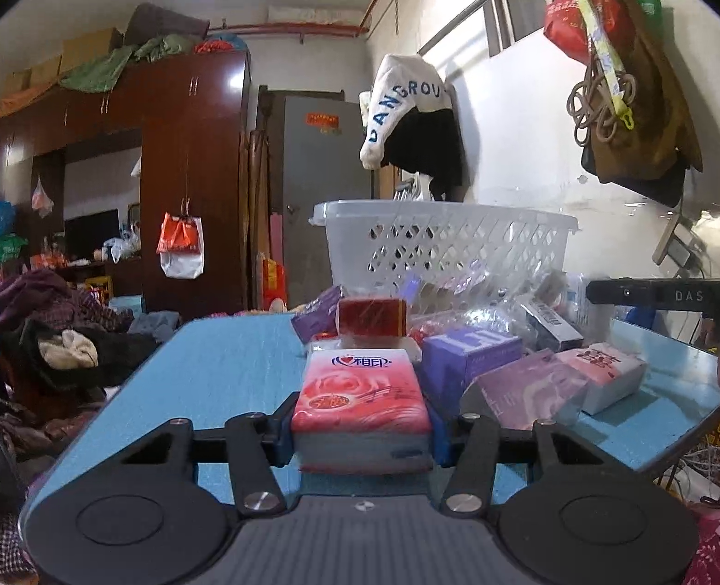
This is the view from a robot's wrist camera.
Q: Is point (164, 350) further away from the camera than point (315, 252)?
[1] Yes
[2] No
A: [2] No
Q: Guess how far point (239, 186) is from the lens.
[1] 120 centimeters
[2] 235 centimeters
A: [2] 235 centimeters
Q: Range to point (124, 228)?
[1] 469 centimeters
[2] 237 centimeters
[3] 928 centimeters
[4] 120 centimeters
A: [2] 237 centimeters
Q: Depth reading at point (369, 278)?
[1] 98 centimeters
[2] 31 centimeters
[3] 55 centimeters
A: [2] 31 centimeters
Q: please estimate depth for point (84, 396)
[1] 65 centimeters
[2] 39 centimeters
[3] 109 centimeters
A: [1] 65 centimeters
